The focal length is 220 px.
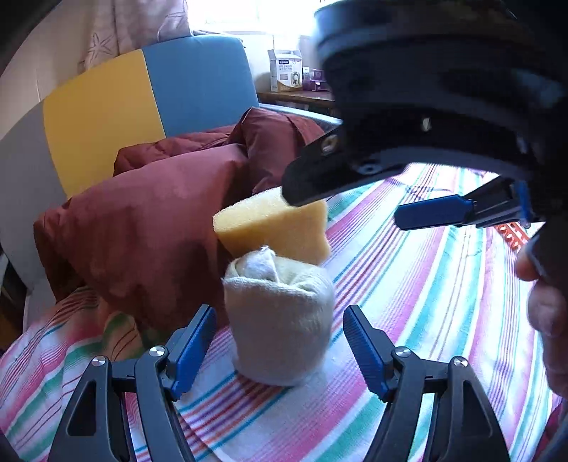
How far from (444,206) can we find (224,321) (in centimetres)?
16.7

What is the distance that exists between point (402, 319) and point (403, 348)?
88mm

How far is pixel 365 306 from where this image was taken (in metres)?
0.157

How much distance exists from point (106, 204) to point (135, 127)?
56.0 centimetres

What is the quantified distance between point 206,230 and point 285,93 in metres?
0.969

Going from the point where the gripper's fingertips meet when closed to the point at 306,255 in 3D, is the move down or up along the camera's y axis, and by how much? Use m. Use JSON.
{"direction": "up", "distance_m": 0.030}

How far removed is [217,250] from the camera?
0.150 meters

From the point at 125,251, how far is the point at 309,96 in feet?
3.073

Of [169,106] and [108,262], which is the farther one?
[169,106]

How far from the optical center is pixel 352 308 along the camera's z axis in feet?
0.352

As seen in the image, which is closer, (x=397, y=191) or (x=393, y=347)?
(x=393, y=347)

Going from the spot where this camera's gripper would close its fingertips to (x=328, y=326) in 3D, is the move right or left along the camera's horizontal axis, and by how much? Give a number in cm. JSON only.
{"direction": "right", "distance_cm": 2.5}

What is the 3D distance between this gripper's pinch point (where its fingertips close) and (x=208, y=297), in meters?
0.045

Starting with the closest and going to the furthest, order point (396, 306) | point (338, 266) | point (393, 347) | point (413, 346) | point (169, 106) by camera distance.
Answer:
point (393, 347)
point (413, 346)
point (396, 306)
point (338, 266)
point (169, 106)

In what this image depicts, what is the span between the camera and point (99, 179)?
468mm

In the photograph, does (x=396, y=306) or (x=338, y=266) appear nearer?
(x=396, y=306)

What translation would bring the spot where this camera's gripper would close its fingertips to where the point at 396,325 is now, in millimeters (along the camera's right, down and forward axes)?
(90, 24, 13)

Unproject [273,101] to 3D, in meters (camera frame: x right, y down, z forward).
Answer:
(-0.027, -0.695, 0.867)

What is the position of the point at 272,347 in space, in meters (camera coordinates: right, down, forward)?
(-0.003, 0.048, 0.098)

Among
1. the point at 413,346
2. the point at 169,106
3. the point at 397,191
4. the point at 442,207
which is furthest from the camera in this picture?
the point at 169,106

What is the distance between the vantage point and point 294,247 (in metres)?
0.126

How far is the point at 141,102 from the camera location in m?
0.450

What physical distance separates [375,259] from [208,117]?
0.695m

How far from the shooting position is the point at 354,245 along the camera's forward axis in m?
0.202

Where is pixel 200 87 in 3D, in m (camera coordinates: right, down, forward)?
(-0.258, -0.530, 0.542)

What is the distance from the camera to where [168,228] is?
0.419 feet

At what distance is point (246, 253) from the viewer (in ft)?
0.356
